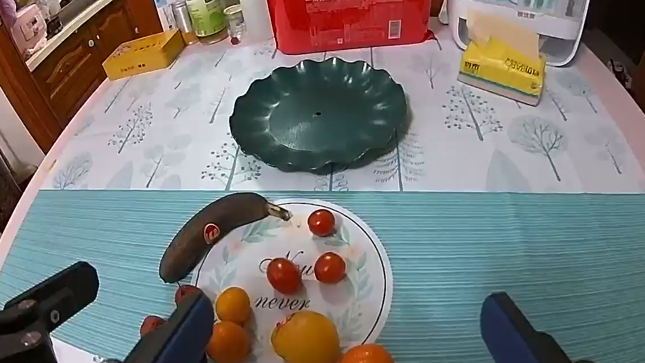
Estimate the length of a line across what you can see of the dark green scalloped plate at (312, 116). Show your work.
True size ≈ 23.9 cm
Edges: (230, 127), (406, 103)
Size in pixels = √((406 − 230)² + (127 − 103)²) = 178 px
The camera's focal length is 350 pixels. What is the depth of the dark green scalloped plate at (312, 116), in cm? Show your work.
Distance = focal length × true size / size in pixels = 350 × 23.9 / 178 = 47.0 cm
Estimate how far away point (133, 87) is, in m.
0.605
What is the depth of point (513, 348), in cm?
8.6
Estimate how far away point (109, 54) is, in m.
1.408
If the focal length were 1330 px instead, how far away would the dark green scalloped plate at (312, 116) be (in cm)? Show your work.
Distance = focal length × true size / size in pixels = 1330 × 23.9 / 178 = 178.6 cm
